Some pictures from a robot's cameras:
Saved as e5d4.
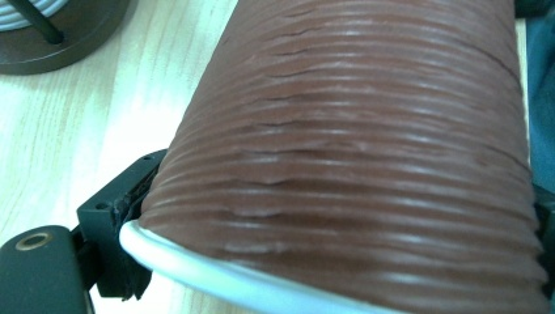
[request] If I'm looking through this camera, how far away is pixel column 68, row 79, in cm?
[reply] 14.5
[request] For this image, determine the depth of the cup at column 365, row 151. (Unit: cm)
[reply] 4.7
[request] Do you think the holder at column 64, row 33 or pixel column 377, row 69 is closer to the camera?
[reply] pixel column 377, row 69
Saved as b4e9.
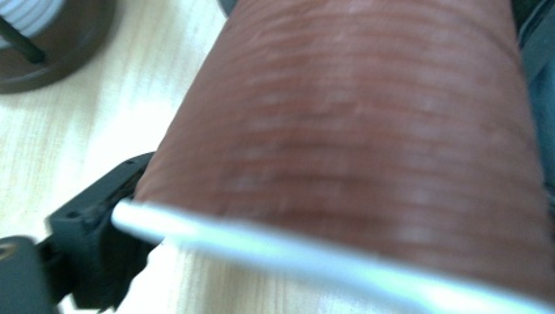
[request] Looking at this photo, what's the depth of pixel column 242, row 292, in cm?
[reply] 13.7
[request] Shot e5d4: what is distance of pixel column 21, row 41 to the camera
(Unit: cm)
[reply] 13.3
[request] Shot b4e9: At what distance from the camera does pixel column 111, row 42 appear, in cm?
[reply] 15.6
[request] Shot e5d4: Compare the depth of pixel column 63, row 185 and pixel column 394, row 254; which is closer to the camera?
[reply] pixel column 394, row 254
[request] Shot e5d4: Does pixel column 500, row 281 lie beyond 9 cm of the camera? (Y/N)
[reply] N
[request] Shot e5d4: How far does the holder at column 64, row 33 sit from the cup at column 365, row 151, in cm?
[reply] 16.0
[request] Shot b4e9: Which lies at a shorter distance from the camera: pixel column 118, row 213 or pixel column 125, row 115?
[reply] pixel column 118, row 213
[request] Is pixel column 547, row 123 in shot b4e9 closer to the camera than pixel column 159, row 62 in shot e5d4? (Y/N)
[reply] N
